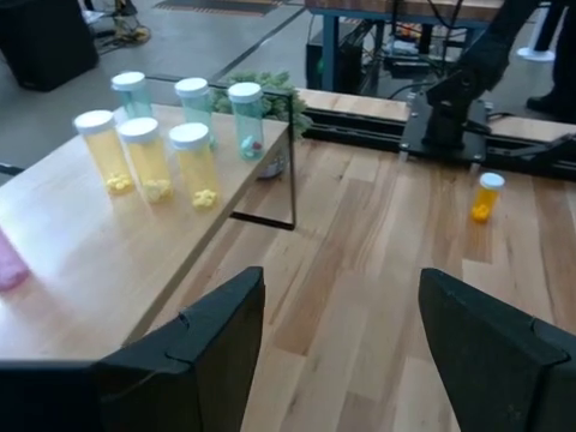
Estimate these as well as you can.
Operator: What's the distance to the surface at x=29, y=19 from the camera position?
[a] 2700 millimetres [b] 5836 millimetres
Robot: [a]
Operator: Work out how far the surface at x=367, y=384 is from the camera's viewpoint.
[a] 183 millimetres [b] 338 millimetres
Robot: [b]
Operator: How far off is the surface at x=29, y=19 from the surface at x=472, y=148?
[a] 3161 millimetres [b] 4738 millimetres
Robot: [a]
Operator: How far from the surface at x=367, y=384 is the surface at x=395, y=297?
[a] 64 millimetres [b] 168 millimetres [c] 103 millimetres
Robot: [c]
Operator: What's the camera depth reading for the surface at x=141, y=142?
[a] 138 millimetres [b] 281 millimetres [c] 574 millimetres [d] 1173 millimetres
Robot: [b]
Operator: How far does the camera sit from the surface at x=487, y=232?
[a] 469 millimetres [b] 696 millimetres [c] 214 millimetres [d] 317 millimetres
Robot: [a]
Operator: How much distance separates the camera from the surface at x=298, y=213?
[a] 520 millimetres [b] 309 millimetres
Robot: [a]
